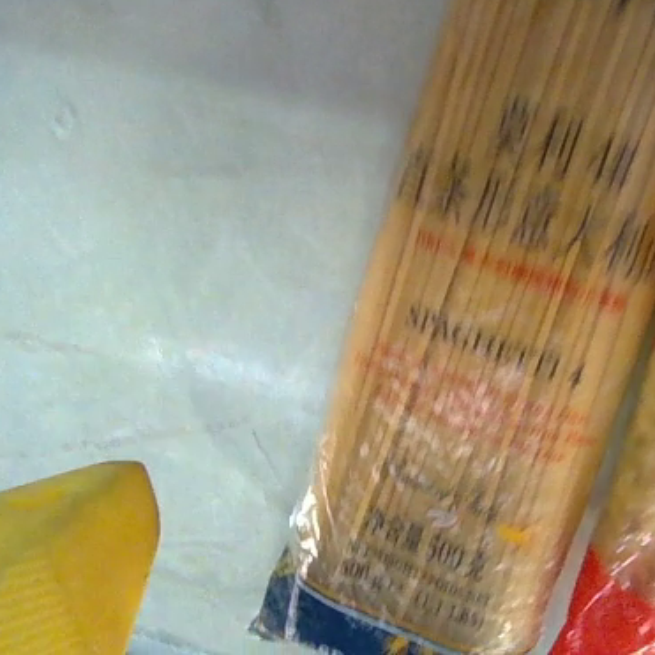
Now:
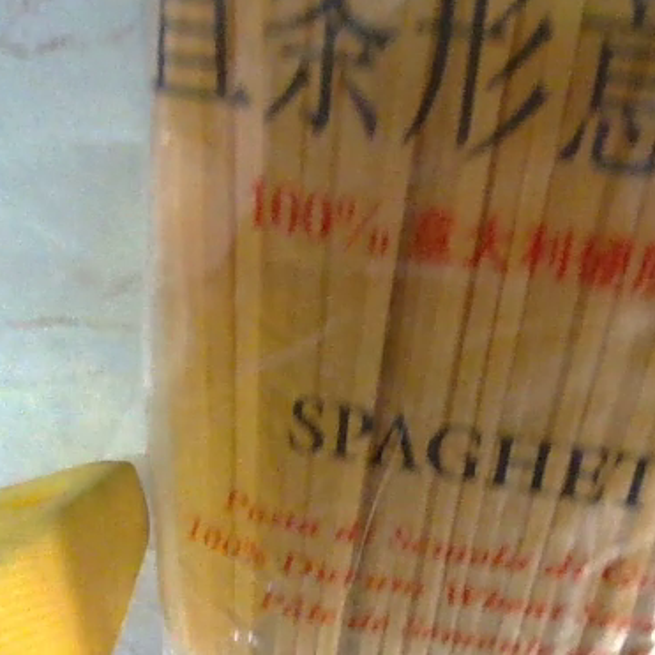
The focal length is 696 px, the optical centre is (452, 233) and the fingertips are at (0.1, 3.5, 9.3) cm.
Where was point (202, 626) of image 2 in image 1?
[343, 397]
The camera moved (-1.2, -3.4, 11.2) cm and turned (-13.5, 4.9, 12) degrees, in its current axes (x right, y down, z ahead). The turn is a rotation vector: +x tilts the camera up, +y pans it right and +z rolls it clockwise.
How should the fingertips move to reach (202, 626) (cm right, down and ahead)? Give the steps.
In image 1: (343, 397)
Lens distortion: small
Corrected for the turn = (343, 397) rotated by (13.5, -4.9, -12) degrees = (305, 257)
Shift in y = 257 − 626 = -369 px
Pixels from centre = 257 − 233 = 24 px
Depth = (focal length × move down − pixels from centre × move ahead) / shift = (696 × (-3.4) − 24 × 11.2) / (-369) = (-2366.4 − 268.8) / (-369) = -2635.2 / (-369) = 7.1 cm
Right of the camera = (x − centre x) × depth / focal length = (202 − 452) × 7.1 / 696 = -2.6 cm
Down from the camera = (y − centre y) × depth / focal length = (626 − 233) × 7.1 / 696 = 4.0 cm
Offset = (right, down, depth) − fingertips = (-2.6, 4.0, 7.1) − (0.1, 3.5, 9.3) = (-2.7, 0.5, -2.2) cm
Would the fingertips close on that exact spot? maybe
